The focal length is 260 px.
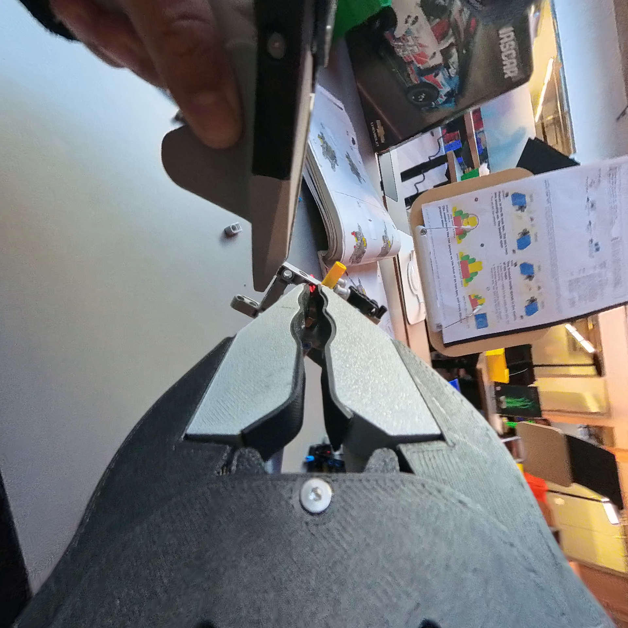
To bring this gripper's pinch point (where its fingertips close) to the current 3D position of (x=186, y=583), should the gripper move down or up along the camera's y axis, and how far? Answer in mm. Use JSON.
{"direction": "down", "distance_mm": 55}

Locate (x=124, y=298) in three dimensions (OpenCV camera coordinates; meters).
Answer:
(-0.116, -0.009, 0.161)

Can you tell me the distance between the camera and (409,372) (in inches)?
3.23

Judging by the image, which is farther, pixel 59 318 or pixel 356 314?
pixel 59 318

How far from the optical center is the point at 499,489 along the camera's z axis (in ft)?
0.179

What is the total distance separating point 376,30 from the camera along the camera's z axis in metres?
0.474

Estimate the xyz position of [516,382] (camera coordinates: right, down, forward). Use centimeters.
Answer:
(203.8, 68.8, 264.5)

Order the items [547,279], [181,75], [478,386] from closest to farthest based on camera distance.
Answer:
[181,75] → [547,279] → [478,386]

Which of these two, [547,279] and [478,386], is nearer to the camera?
[547,279]

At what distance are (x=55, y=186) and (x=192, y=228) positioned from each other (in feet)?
0.252

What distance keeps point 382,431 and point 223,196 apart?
114 mm

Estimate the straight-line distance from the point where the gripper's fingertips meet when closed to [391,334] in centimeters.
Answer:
38.0

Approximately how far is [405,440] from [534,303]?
0.622 m

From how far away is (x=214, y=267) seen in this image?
8.45 inches

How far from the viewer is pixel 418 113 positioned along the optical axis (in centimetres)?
49.5

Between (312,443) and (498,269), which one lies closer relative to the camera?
(312,443)

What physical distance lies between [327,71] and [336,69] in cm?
4.1

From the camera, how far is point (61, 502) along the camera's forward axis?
130mm

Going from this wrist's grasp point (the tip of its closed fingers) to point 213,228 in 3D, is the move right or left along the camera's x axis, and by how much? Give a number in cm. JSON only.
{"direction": "left", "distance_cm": 8.3}

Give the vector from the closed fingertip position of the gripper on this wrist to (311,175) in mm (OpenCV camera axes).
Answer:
(-3, -158, 174)

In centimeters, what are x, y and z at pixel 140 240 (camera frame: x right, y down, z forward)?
(-11.4, -4.8, 17.2)

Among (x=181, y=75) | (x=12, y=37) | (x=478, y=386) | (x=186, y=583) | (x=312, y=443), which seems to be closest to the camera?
(x=186, y=583)

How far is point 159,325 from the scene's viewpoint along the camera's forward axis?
17.6 cm

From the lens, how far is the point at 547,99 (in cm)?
493.2

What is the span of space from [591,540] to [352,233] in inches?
306.11

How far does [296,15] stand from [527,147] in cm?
179.4

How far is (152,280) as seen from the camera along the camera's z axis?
0.576 feet
